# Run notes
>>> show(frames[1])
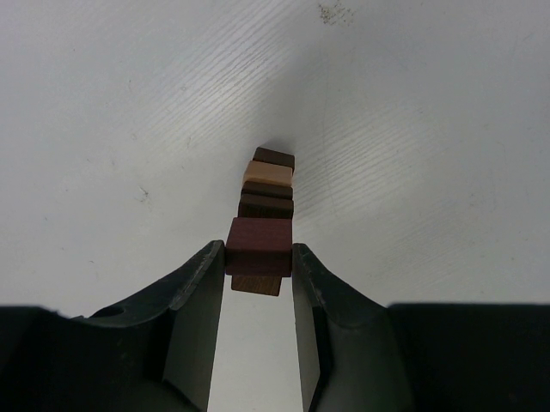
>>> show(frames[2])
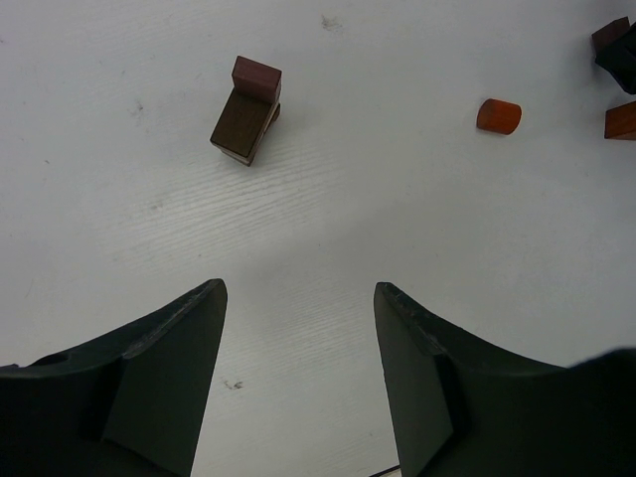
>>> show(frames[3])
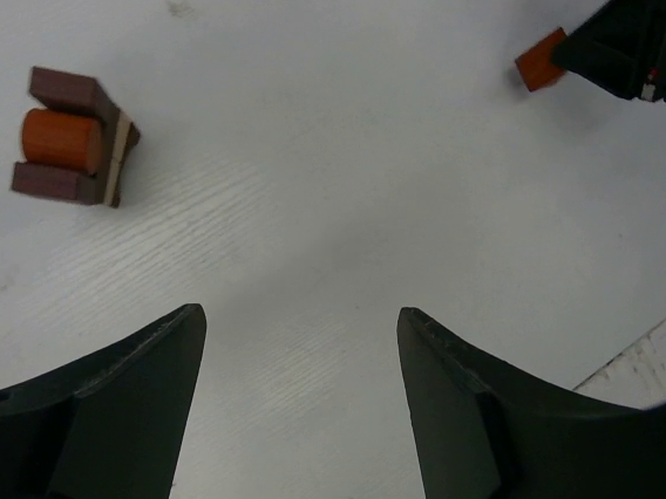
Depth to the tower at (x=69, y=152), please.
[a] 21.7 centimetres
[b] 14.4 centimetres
a
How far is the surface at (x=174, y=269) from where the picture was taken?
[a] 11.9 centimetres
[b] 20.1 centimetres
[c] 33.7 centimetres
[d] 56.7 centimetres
c
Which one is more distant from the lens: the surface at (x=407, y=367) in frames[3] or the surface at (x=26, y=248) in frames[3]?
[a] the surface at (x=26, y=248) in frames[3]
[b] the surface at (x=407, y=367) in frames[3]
a
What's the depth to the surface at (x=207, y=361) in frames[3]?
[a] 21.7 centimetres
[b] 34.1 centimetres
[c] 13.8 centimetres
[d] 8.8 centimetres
b
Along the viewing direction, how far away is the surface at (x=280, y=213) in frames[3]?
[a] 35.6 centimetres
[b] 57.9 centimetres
a
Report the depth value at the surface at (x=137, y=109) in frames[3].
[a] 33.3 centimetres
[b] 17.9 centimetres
a
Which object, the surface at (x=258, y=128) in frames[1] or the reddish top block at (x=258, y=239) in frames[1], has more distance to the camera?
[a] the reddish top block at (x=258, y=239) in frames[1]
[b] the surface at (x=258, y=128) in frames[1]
b
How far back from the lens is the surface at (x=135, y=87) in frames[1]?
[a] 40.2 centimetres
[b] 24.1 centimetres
b
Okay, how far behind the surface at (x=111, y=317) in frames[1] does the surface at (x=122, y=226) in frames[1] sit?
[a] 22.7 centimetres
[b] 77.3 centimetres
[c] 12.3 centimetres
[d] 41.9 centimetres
a
